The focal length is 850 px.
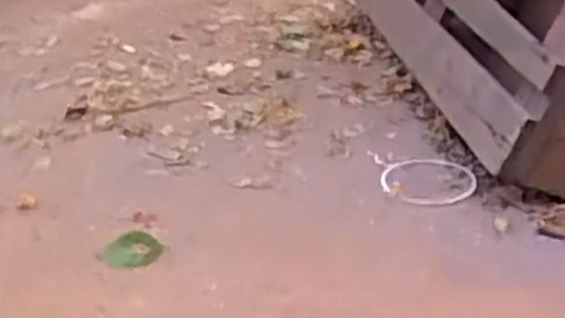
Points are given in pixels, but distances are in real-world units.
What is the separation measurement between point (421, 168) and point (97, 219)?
56.8cm

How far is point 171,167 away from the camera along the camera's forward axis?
1.541m

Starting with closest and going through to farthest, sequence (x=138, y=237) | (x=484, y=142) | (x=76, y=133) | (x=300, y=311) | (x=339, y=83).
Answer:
(x=300, y=311), (x=138, y=237), (x=484, y=142), (x=76, y=133), (x=339, y=83)

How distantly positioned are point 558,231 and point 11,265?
2.622ft

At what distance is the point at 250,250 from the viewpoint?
1.226m

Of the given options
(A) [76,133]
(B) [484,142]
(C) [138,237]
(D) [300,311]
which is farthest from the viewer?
(A) [76,133]

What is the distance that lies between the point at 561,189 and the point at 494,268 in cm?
21.9

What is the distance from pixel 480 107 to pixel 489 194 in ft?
0.467

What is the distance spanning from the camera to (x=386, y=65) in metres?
2.040

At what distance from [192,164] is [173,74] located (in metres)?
0.545

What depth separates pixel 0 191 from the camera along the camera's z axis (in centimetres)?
144.4

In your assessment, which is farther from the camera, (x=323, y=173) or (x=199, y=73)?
(x=199, y=73)

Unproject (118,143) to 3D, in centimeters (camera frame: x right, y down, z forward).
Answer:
(-32.0, -3.0, 165.6)

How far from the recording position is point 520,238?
4.140 feet

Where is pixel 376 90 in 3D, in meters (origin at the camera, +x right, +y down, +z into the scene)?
(0.206, -0.151, 1.878)

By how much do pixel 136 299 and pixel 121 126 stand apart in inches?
26.48

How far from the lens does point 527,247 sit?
1244 mm

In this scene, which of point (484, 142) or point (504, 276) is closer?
point (504, 276)

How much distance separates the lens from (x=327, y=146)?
1615 mm

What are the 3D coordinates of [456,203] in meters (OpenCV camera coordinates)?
(0.280, 0.072, 1.377)

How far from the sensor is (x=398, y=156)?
1.553 metres

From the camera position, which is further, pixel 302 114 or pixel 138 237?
pixel 302 114

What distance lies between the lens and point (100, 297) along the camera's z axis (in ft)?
3.727
